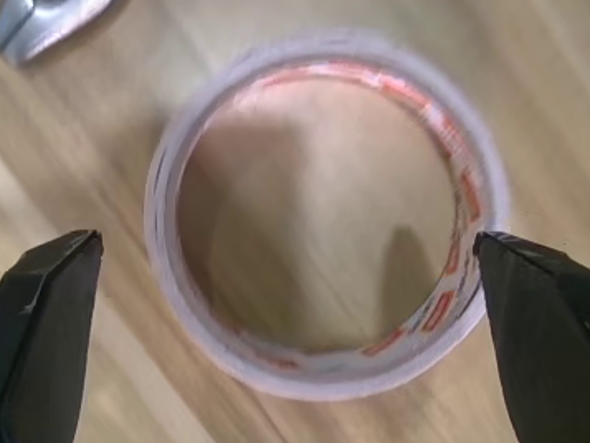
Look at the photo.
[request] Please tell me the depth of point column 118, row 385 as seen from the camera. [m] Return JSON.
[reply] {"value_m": 0.169}
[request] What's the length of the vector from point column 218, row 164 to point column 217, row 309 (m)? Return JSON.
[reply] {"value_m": 0.038}
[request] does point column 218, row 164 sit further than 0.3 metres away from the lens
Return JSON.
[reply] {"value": false}
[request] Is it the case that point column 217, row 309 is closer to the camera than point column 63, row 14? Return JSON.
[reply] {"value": false}
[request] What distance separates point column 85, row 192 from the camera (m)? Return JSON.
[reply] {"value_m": 0.163}
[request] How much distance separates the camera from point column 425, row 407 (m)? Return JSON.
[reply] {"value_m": 0.179}
